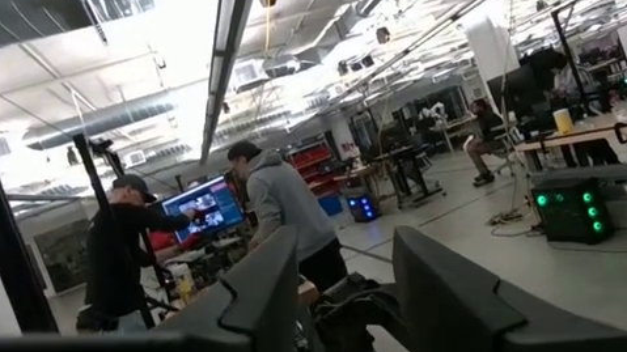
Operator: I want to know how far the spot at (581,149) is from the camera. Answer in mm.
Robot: 3604
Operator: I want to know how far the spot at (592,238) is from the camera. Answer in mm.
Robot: 3274
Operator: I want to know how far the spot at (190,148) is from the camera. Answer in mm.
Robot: 5467
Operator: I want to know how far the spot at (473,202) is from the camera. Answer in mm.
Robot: 5489
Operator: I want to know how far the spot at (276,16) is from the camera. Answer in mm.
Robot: 4771
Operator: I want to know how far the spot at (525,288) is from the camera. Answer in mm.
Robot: 3007
